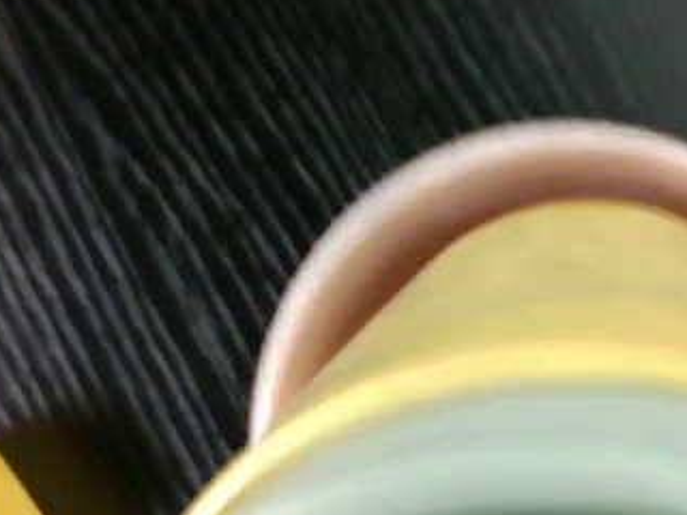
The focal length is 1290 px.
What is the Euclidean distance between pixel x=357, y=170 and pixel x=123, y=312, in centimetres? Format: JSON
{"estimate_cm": 5.7}
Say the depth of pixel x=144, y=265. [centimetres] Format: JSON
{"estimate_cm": 27.3}
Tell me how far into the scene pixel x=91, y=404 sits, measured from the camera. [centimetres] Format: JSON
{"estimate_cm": 27.4}
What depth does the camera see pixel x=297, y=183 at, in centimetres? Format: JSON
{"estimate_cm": 26.9}
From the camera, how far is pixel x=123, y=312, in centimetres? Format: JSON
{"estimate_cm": 27.3}
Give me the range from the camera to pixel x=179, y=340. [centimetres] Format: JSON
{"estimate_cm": 27.1}
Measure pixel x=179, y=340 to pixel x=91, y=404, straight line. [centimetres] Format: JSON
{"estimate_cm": 2.3}
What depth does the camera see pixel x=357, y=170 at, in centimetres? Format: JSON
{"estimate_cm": 26.7}
